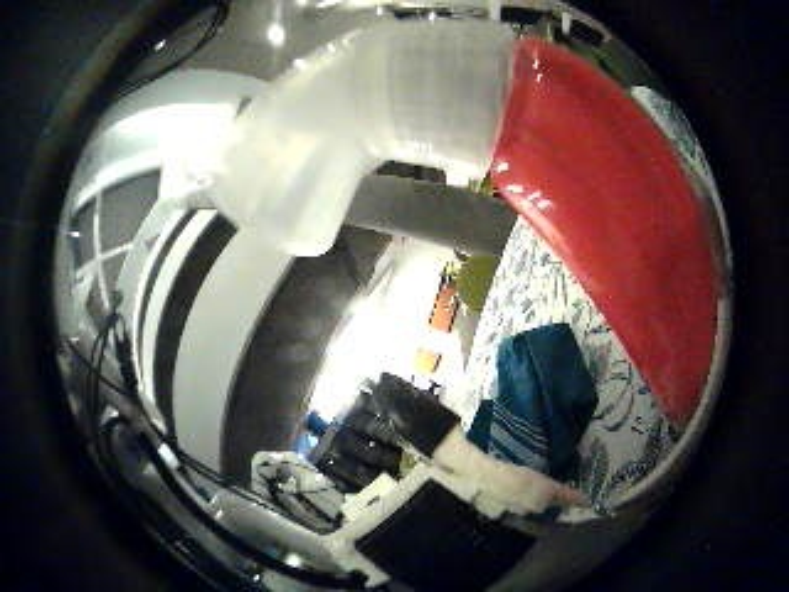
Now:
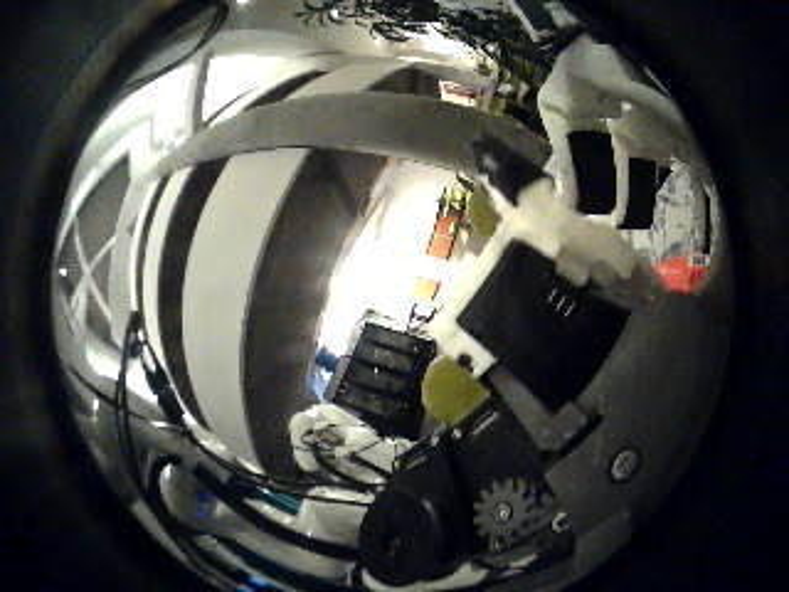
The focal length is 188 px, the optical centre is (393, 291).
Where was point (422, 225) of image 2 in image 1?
[425, 297]
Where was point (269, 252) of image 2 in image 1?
[272, 309]
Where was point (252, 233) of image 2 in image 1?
[259, 288]
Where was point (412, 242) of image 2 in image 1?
[415, 313]
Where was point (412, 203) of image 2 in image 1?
[414, 275]
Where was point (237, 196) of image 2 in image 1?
[252, 252]
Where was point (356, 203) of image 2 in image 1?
[359, 274]
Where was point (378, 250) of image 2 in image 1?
[380, 319]
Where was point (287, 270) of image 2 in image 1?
[286, 328]
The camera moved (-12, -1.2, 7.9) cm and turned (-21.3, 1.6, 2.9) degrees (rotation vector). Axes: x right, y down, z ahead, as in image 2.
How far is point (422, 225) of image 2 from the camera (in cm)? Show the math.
Match in image 1: (425, 297)
Lens distortion: small
Corrected for the turn = (425, 297) rotated by (21.3, -1.6, -2.9) degrees = (420, 223)
Shift in x = 420 - 422 = -2 px, too small to triangulate
Estimated depth ~ 548.2 cm
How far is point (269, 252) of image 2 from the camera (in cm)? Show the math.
Match in image 1: (272, 309)
Lens distortion: too large to triangulate
Estimated depth ~ 157.2 cm
